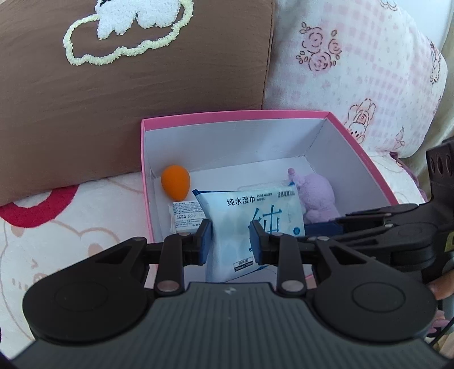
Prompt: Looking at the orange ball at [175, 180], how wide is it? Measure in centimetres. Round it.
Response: 4 centimetres

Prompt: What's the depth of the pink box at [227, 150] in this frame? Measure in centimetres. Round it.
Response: 31 centimetres

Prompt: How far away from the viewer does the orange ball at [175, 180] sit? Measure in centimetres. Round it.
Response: 27 centimetres

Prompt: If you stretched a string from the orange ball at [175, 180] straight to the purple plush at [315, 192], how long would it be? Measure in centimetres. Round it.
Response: 19 centimetres

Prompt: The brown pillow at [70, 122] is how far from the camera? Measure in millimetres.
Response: 195 millimetres

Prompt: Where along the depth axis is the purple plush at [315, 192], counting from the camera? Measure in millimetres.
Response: 282 millimetres

